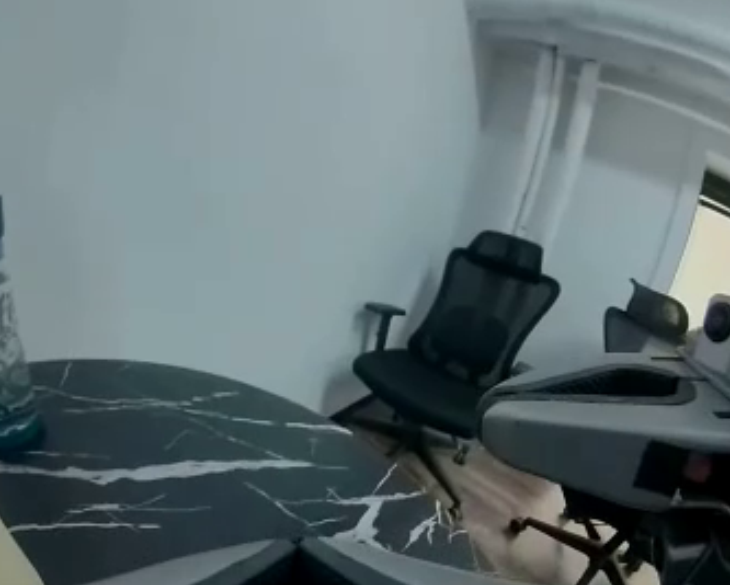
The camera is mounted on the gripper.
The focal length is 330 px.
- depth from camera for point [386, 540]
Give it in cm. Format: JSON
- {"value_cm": 24.5}
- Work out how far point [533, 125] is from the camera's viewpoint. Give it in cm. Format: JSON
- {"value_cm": 150.2}
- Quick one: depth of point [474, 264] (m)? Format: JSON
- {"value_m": 1.575}
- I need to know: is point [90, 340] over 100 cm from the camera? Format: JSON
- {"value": false}
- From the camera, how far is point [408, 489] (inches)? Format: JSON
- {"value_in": 12.4}
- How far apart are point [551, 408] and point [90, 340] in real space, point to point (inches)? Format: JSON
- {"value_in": 27.4}
